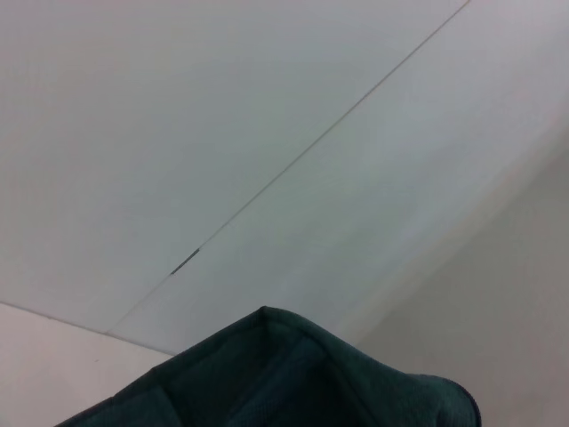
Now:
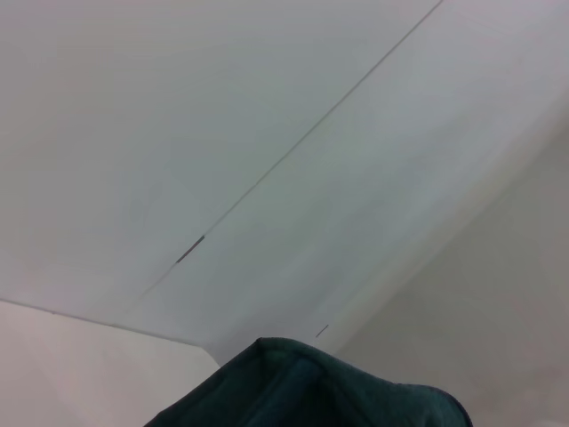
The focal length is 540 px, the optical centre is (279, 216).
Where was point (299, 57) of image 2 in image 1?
[296, 81]
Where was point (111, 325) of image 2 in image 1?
[104, 333]
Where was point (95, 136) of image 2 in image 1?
[100, 147]
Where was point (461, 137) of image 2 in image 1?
[452, 164]
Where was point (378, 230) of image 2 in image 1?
[369, 252]
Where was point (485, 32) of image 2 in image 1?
[475, 64]
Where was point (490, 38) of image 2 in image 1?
[480, 70]
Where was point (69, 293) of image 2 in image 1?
[66, 298]
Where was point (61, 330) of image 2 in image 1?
[56, 335]
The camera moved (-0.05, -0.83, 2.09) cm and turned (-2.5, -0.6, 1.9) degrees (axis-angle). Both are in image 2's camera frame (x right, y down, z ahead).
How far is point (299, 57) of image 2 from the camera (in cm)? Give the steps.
In image 1: (296, 81)
Lens distortion: small
Without the rotation = (296, 81) rotated by (2.5, 0.6, -1.9) degrees = (297, 55)
Parallax in x = 297 - 299 = -2 px, too small to triangulate
Depth ≈ 51.3 cm
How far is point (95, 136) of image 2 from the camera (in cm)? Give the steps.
In image 1: (100, 147)
Lens distortion: small
Without the rotation = (100, 147) rotated by (2.5, 0.6, -1.9) degrees = (103, 129)
Parallax in x = 103 - 95 = 8 px, too small to triangulate
Depth ≈ 41.1 cm
